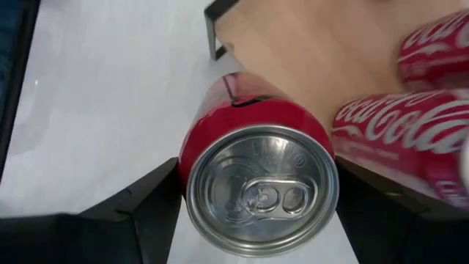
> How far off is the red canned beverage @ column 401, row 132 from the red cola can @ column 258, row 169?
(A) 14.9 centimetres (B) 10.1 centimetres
(B) 10.1 centimetres
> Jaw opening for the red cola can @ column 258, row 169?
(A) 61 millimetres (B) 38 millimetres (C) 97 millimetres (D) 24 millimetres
(A) 61 millimetres
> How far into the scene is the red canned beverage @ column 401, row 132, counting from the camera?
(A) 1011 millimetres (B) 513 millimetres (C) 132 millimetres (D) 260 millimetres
(C) 132 millimetres
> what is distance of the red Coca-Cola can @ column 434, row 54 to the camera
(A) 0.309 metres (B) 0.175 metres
(B) 0.175 metres
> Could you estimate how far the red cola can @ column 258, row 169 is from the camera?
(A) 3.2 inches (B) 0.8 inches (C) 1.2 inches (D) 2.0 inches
(A) 3.2 inches
